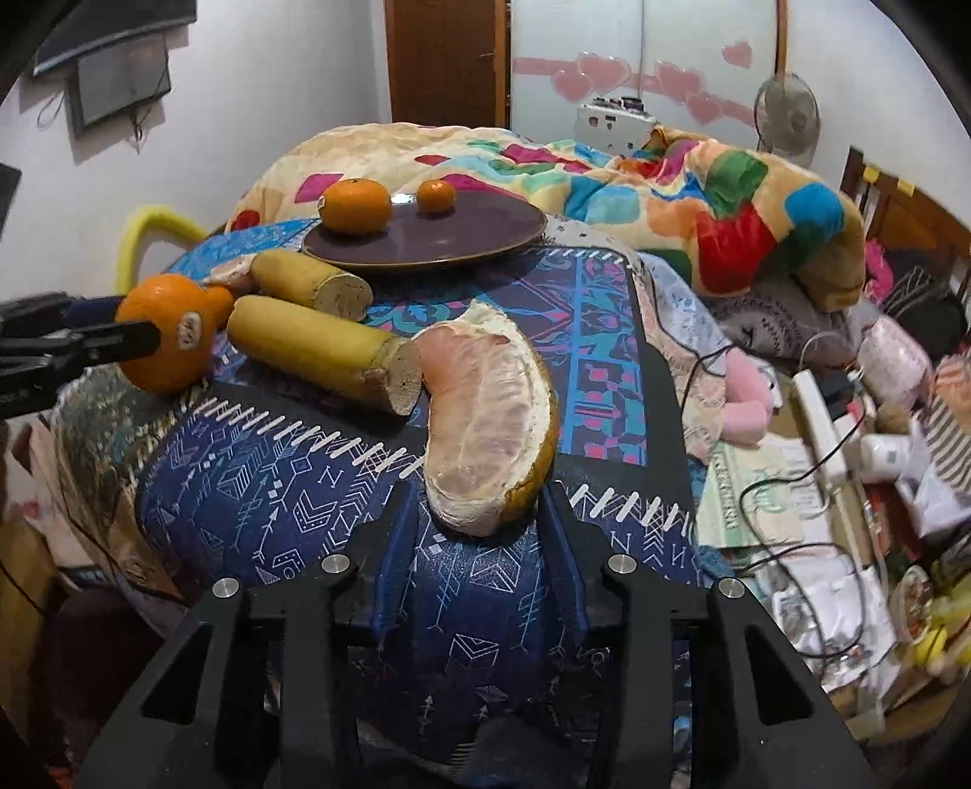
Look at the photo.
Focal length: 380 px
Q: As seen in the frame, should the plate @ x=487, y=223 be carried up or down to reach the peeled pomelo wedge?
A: Down
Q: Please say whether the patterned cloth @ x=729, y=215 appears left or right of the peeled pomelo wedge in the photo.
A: Right
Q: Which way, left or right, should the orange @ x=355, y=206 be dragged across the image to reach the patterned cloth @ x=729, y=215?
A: Right
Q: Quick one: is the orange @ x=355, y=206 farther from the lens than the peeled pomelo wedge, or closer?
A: Farther
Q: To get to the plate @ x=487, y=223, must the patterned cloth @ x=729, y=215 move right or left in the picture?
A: Left
